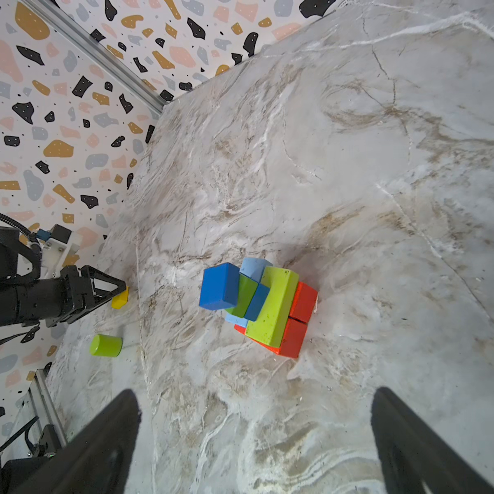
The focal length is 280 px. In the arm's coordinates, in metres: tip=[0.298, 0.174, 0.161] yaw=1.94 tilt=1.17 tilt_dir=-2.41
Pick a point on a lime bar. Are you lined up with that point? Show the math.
Lime bar: pixel (265, 330)
Spot straight below the gripper: (388, 417)
Gap right in the image ≈ -0.068 m
Gap up in the image ≈ 0.059 m
Image right, in the arm's axes = (cos(yaw), sin(yaw)) = (cos(1.94), sin(1.94)) = (-0.361, 0.933)
Image up, in the arm's axes = (-sin(yaw), cos(yaw)) = (-0.933, -0.361)
Move = gap right · image right + gap up · image up = -0.068 · (-0.361, 0.933) + 0.059 · (-0.933, -0.361) = (-0.030, -0.085) m
Goal = tip + move = (0.298, 0.174) + (-0.030, -0.085) = (0.268, 0.089) m
Length of the move = √((-0.030)² + (-0.085)²) = 0.090 m
Lined up (within 0.02 m)? 0.090 ≥ 0.02, so no
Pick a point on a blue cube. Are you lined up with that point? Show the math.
Blue cube: pixel (221, 276)
Spot straight below the gripper: (388, 417)
Gap right in the image ≈ -0.075 m
Gap up in the image ≈ 0.088 m
Image right, in the arm's axes = (cos(yaw), sin(yaw)) = (cos(1.94), sin(1.94)) = (-0.361, 0.933)
Image up, in the arm's axes = (-sin(yaw), cos(yaw)) = (-0.933, -0.361)
Move = gap right · image right + gap up · image up = -0.075 · (-0.361, 0.933) + 0.088 · (-0.933, -0.361) = (-0.055, -0.102) m
Goal = tip + move = (0.298, 0.174) + (-0.055, -0.102) = (0.243, 0.072) m
Length of the move = √((-0.055)² + (-0.102)²) = 0.116 m
Lined up (within 0.02 m)? 0.116 ≥ 0.02, so no
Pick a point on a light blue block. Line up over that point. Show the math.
Light blue block: pixel (254, 264)
Spot straight below the gripper: (388, 417)
Gap right in the image ≈ -0.078 m
Gap up in the image ≈ 0.118 m
Image right, in the arm's axes = (cos(yaw), sin(yaw)) = (cos(1.94), sin(1.94)) = (-0.361, 0.933)
Image up, in the arm's axes = (-sin(yaw), cos(yaw)) = (-0.933, -0.361)
Move = gap right · image right + gap up · image up = -0.078 · (-0.361, 0.933) + 0.118 · (-0.933, -0.361) = (-0.082, -0.115) m
Goal = tip + move = (0.298, 0.174) + (-0.082, -0.115) = (0.216, 0.059) m
Length of the move = √((-0.082)² + (-0.115)²) = 0.141 m
Already lined up (within 0.02 m)? 0.141 ≥ 0.02, so no
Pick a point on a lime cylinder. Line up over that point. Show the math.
Lime cylinder: pixel (106, 345)
Spot straight below the gripper: (388, 417)
Gap right in the image ≈ -0.398 m
Gap up in the image ≈ 0.104 m
Image right, in the arm's axes = (cos(yaw), sin(yaw)) = (cos(1.94), sin(1.94)) = (-0.361, 0.933)
Image up, in the arm's axes = (-sin(yaw), cos(yaw)) = (-0.933, -0.361)
Move = gap right · image right + gap up · image up = -0.398 · (-0.361, 0.933) + 0.104 · (-0.933, -0.361) = (0.047, -0.409) m
Goal = tip + move = (0.298, 0.174) + (0.047, -0.409) = (0.345, -0.235) m
Length of the move = √(0.047² + (-0.409)²) = 0.412 m
Already lined up (within 0.02 m)? 0.412 ≥ 0.02, so no
